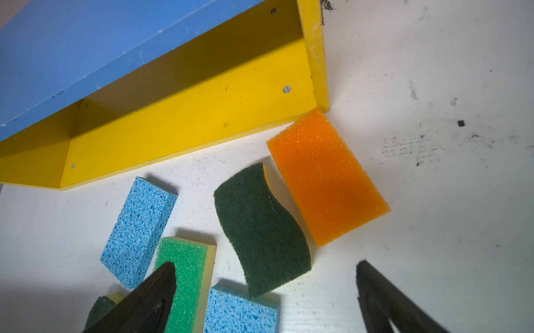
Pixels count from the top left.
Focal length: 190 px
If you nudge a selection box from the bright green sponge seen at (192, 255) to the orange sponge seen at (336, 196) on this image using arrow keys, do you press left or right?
Right.
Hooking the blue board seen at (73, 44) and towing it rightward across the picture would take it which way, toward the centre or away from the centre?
Toward the centre.
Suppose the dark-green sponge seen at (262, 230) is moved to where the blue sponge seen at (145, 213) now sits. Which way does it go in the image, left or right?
Left.
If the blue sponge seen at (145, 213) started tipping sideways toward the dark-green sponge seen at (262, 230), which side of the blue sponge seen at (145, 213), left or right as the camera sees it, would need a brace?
Right.
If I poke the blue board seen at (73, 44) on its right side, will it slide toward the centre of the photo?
No.
